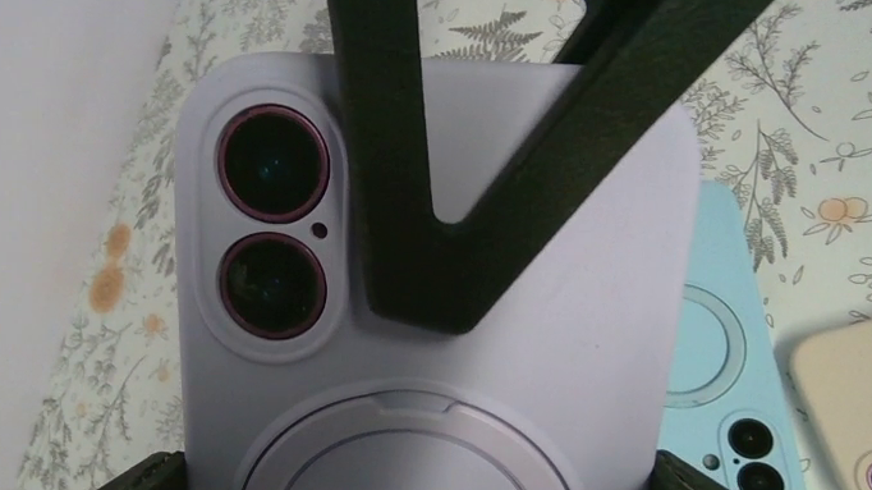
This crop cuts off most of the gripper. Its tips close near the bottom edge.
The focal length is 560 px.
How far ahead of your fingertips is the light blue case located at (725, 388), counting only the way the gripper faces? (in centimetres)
12.7

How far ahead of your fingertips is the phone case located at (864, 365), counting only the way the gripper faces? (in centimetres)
11.8

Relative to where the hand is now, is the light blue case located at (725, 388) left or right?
right

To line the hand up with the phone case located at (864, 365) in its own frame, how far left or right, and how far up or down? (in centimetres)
right by 18.5; down by 5.4

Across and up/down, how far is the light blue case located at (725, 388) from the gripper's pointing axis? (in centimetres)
right by 13.7; down by 7.1

